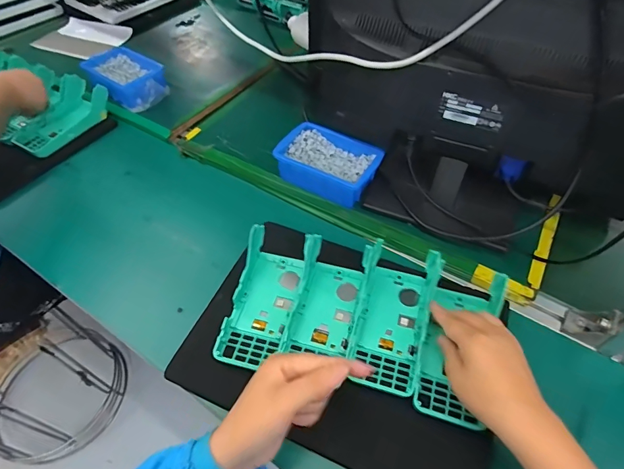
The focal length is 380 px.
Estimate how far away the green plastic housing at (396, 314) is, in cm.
44.2
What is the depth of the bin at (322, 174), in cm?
59.9
